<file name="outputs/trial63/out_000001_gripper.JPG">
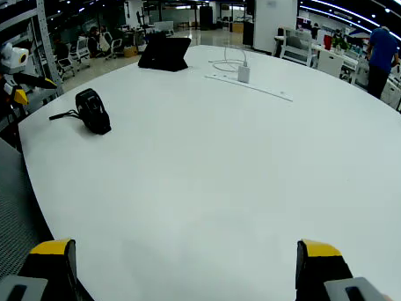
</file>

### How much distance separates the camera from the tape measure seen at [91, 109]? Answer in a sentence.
The picture puts the tape measure seen at [91, 109] at a depth of 12.7 inches.

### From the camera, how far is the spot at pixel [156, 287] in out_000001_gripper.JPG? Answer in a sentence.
Judging by eye, the spot at pixel [156, 287] in out_000001_gripper.JPG is 5.9 inches from the camera.

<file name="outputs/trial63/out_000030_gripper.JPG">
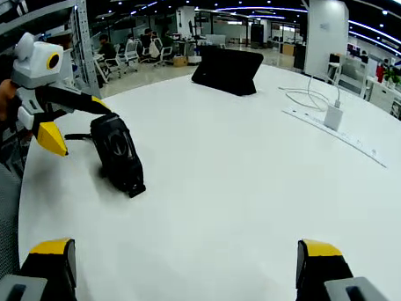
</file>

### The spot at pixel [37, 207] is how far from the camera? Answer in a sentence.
Seen from the camera, the spot at pixel [37, 207] lies at a depth of 7.3 inches.

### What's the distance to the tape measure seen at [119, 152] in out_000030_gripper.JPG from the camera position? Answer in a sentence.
Judging by eye, the tape measure seen at [119, 152] in out_000030_gripper.JPG is 8.0 inches from the camera.

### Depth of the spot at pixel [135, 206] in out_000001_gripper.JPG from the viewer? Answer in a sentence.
Measured from the camera, the spot at pixel [135, 206] in out_000001_gripper.JPG is 8.9 inches away.

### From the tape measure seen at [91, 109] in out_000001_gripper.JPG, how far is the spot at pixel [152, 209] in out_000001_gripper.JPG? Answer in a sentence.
The spot at pixel [152, 209] in out_000001_gripper.JPG lies at a distance from the tape measure seen at [91, 109] in out_000001_gripper.JPG of about 9.6 inches.

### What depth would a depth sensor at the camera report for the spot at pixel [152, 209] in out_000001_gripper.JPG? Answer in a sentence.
Along the camera's viewing axis, the spot at pixel [152, 209] in out_000001_gripper.JPG is 8.8 inches out.

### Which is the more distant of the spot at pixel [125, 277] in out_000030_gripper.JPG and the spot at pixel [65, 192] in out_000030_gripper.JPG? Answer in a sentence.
Measured from the camera, the farther of the spot at pixel [125, 277] in out_000030_gripper.JPG and the spot at pixel [65, 192] in out_000030_gripper.JPG is the spot at pixel [65, 192] in out_000030_gripper.JPG.

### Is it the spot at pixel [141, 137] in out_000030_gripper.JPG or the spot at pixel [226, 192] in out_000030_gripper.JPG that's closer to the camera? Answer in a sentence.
Of the spot at pixel [141, 137] in out_000030_gripper.JPG and the spot at pixel [226, 192] in out_000030_gripper.JPG, the one in front from the camera's view is the spot at pixel [226, 192] in out_000030_gripper.JPG.

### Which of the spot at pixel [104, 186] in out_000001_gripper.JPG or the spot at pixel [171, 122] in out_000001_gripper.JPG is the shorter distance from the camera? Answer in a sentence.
Measured from the camera, the closer of the spot at pixel [104, 186] in out_000001_gripper.JPG and the spot at pixel [171, 122] in out_000001_gripper.JPG is the spot at pixel [104, 186] in out_000001_gripper.JPG.

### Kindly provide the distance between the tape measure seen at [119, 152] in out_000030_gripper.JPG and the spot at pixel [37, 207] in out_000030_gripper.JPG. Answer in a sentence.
Taking depth into account, the tape measure seen at [119, 152] in out_000030_gripper.JPG and the spot at pixel [37, 207] in out_000030_gripper.JPG are 6.4 inches apart.

